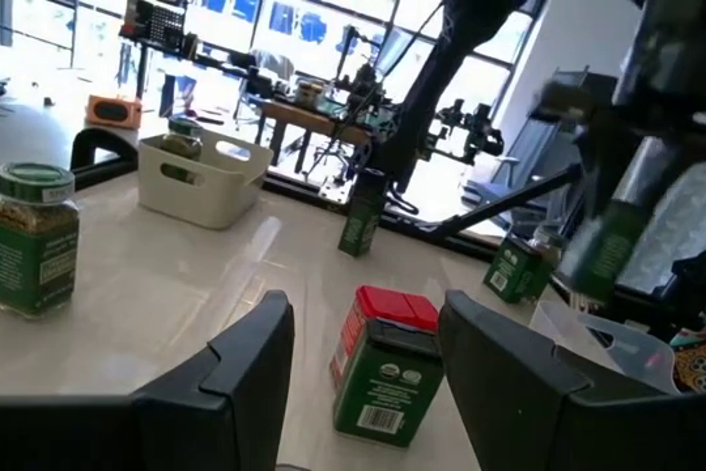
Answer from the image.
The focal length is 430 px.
### Horizontally in the photo, is the path from the red lid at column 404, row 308 to the green-lidded jar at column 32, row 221 to the right or to the left?
left

### would the gripper's fingertips end up beyond the red lid after going 10 cm forward? Answer yes or no.
no

